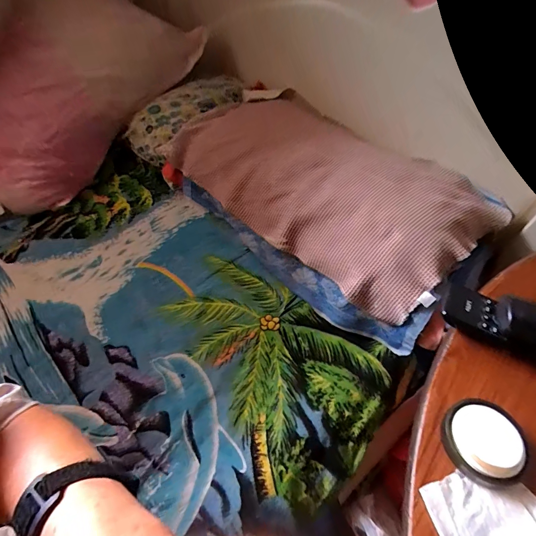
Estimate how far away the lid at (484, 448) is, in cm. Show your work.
Edges: (484, 400), (484, 485)
Physical span ≈ 7.2 cm
Span in the image = 485 − 400 = 85 px
Focal length ≈ 330 px
Distance = focal length × physical span ÷ span in the image = 330 × 7.2 ÷ 85 = 28.0 cm
